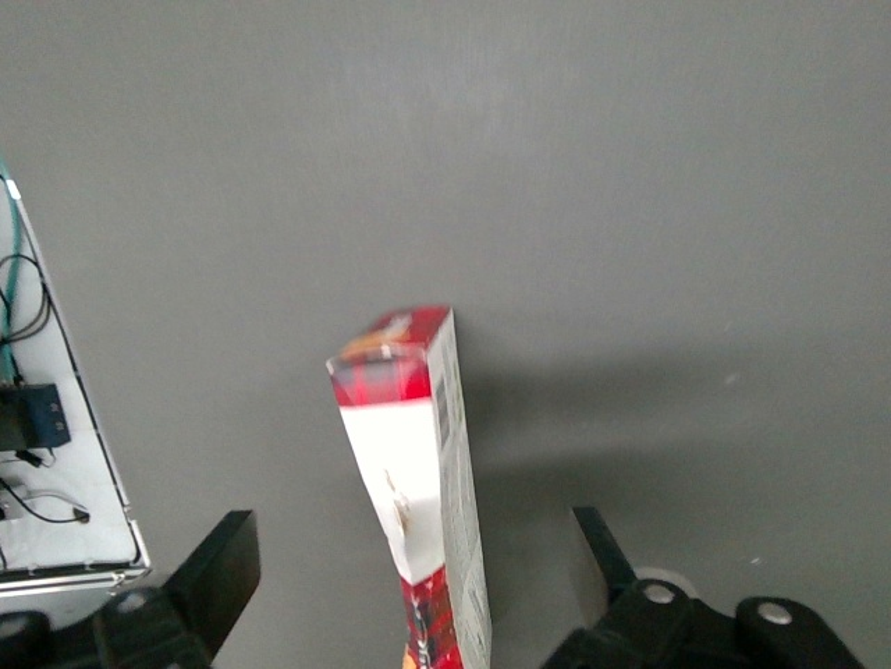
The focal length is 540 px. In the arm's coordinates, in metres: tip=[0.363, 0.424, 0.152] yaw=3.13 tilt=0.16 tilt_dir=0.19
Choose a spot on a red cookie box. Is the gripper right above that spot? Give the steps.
Red cookie box: at (418, 474)
Going straight down, the gripper lands at: (439, 445)
Gap right in the image: about -0.008 m
Gap up in the image: about -0.010 m
Image right, in the arm's axes = (cos(yaw), sin(yaw)) = (cos(3.13), sin(3.13)) = (-1.000, 0.012)
Image up, in the arm's axes = (-sin(yaw), cos(yaw)) = (-0.012, -1.000)
Move = gap right * image right + gap up * image up = -0.008 * (-1.000, 0.012) + (-0.010) * (-0.012, -1.000) = (0.008, 0.010) m
New position = tip + move = (0.363, 0.424) + (0.008, 0.010) = (0.371, 0.434) m
Distance to move = sqrt(0.008^2 + 0.010^2) = 0.013 m
Lined up (within 0.02 m)? 0.013 < 0.02, so yes
